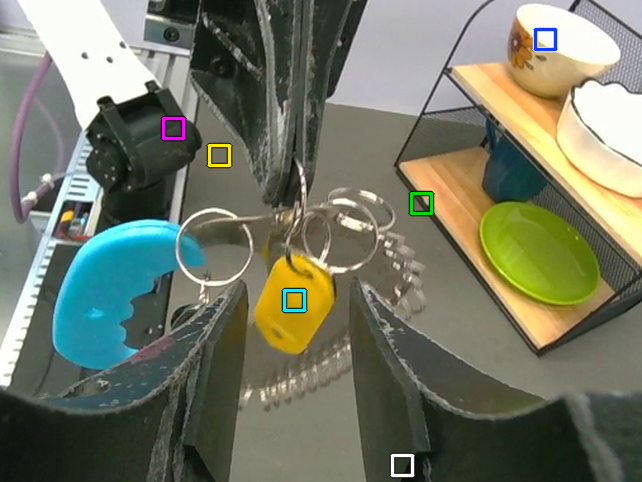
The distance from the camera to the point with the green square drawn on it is 0.64 metres.
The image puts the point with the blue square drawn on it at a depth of 0.50 metres.
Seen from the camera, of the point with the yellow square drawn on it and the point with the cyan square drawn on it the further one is the point with the yellow square drawn on it.
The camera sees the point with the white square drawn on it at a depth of 0.07 metres.
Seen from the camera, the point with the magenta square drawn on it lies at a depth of 0.43 metres.
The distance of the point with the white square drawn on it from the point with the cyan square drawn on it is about 0.08 metres.
